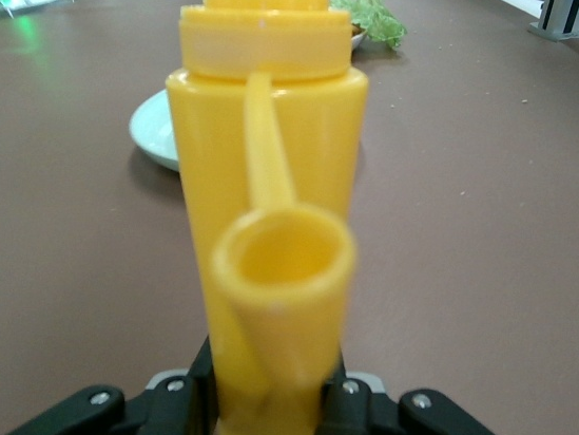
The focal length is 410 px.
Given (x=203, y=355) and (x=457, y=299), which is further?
(x=457, y=299)

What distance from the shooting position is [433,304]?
20.4 cm

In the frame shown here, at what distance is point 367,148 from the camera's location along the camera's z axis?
32.9 cm

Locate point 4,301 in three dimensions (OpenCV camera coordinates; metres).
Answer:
(-0.158, 0.046, 0.231)

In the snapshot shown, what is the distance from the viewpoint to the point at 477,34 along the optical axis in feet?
1.804

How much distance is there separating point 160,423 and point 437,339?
0.135 m

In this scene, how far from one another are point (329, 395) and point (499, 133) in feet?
0.974

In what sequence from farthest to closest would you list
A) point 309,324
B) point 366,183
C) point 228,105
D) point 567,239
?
point 366,183 → point 567,239 → point 309,324 → point 228,105

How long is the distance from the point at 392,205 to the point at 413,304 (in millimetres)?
83

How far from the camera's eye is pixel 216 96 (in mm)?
76

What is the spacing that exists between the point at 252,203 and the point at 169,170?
0.262m

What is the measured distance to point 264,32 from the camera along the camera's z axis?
0.240 feet

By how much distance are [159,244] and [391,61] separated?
14.53 inches

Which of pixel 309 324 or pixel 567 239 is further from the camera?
pixel 567 239

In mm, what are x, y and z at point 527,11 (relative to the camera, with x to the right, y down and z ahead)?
(393, -340, 645)

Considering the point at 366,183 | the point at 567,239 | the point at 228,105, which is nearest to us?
the point at 228,105

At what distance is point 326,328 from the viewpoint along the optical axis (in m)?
0.103

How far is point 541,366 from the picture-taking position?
173mm

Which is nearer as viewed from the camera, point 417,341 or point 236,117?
point 236,117

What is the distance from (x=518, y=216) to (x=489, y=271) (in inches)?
2.21

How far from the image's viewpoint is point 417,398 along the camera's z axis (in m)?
0.109

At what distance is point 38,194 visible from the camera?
12.40 inches

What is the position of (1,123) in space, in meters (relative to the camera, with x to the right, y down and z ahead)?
(-0.300, -0.099, 0.429)
